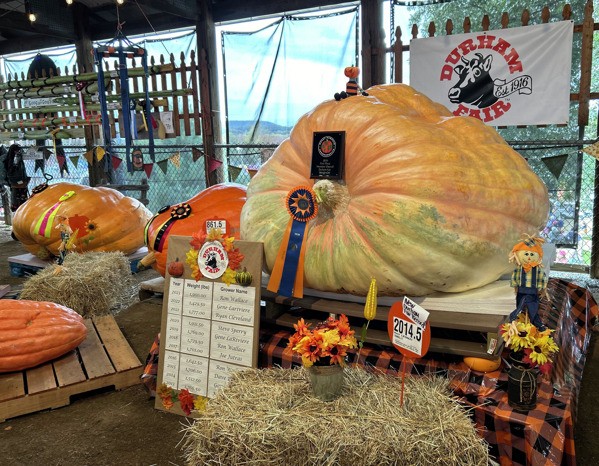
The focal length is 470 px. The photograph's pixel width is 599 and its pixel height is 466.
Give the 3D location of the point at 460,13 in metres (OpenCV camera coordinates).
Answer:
(1.68, -2.30, 4.90)

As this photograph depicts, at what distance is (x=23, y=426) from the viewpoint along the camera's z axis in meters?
2.25

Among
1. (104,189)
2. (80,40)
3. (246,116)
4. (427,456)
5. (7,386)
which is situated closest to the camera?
(427,456)

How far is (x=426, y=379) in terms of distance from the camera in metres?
1.74

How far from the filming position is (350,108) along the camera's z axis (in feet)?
7.09

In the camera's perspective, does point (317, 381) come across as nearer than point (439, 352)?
Yes

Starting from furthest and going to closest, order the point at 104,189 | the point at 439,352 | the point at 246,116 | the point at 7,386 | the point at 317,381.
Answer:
the point at 246,116 → the point at 104,189 → the point at 7,386 → the point at 439,352 → the point at 317,381

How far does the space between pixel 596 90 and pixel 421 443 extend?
464 centimetres

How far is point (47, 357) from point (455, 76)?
412 centimetres

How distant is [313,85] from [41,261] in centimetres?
355

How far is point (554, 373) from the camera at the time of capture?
1854mm

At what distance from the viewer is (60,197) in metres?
4.81

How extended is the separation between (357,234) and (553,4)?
3975 millimetres

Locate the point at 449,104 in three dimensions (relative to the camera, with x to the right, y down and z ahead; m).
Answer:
(1.48, -1.26, 4.61)

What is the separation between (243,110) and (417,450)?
537 cm

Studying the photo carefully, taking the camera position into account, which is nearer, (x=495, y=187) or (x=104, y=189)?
(x=495, y=187)

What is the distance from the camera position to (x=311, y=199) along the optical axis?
211 centimetres

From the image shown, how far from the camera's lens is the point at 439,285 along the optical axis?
2080 mm

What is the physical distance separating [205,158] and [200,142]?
872 millimetres

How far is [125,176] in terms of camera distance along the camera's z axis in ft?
25.5

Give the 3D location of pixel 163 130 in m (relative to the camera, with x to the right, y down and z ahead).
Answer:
(-1.89, -1.42, 6.51)

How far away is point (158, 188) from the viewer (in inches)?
283

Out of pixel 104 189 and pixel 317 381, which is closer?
pixel 317 381
